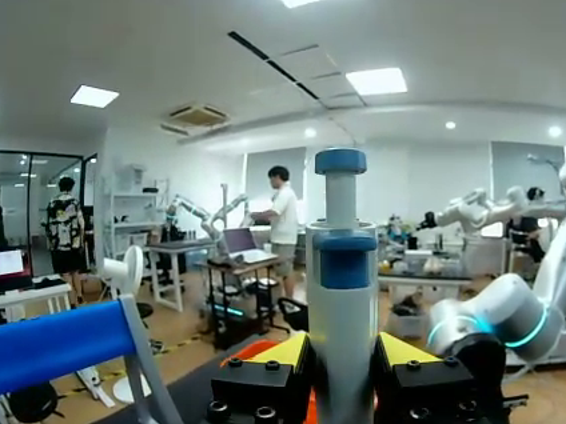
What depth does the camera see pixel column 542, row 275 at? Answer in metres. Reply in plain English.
The depth is 0.36 m.

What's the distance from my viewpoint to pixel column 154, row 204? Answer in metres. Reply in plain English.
Estimated at 4.72 m.

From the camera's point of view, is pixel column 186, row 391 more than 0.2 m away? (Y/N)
Y

